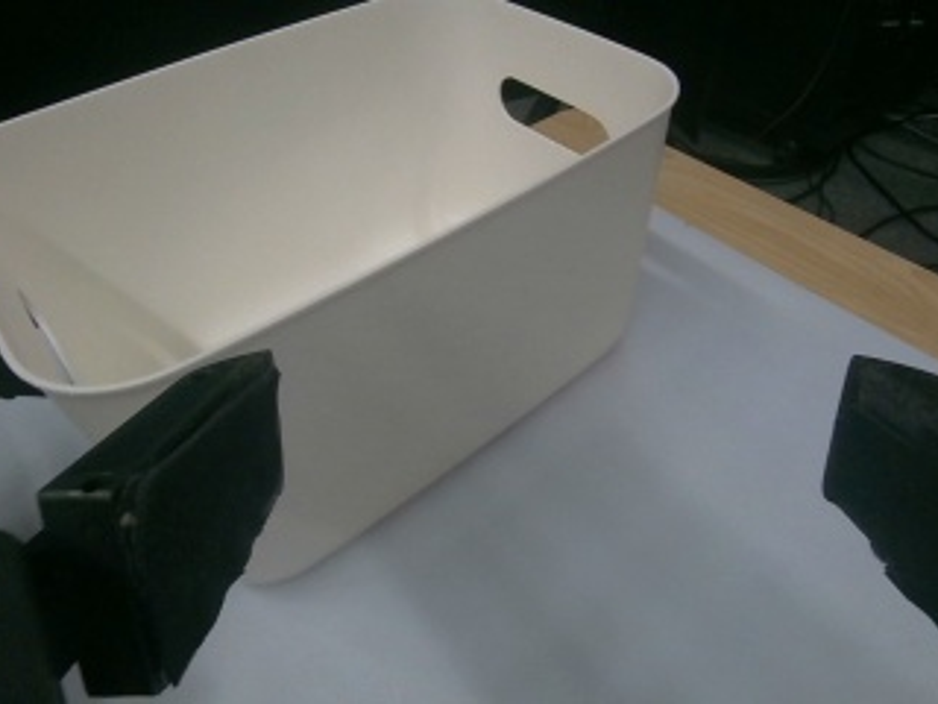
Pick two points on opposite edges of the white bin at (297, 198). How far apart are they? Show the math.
Actual size ≈ 22.3 cm
Opposite edges: (37, 386), (655, 174)
Size in pixels = sqrt((655 - 37)^2 + (386 - 174)^2) = 653 px
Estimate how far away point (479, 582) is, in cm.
27.2
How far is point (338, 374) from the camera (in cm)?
20.2
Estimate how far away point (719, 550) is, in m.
0.277
